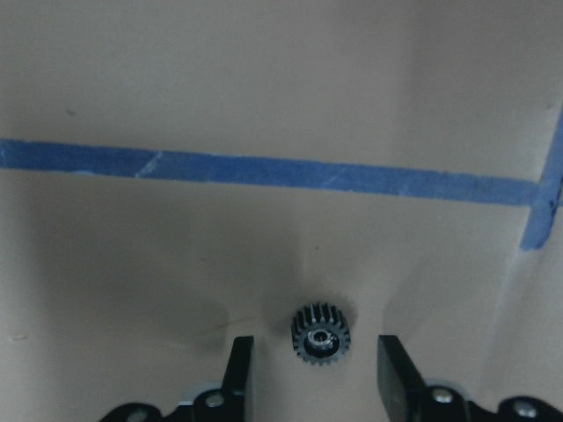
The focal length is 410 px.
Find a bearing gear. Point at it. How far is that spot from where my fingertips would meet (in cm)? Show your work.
Where the fingertips would meet: pixel (315, 358), depth ≈ 16.0 cm
Bearing gear: pixel (319, 329), depth ≈ 15.1 cm
Ahead = object depth − fingertip depth = 15.1 − 16.0 = -0.9 cm
Right of the fingertips ≈ 0.1 cm
Down from the fingertips ≈ -1.4 cm
Total distance = √(ahead² + right² + down²) = √((-0.9)² + 0.1² + (-1.4)²) = 1.7 cm
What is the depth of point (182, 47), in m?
0.124
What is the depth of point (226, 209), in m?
0.143
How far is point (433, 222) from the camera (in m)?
0.147
